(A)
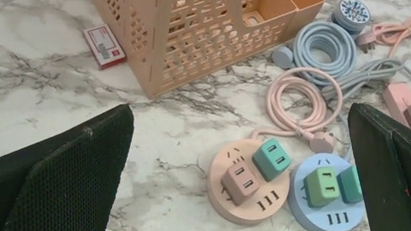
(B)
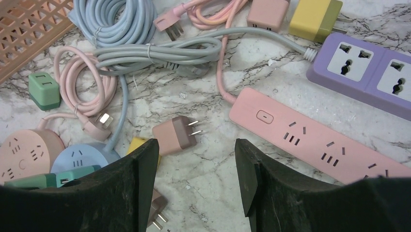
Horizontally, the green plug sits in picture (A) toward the right.
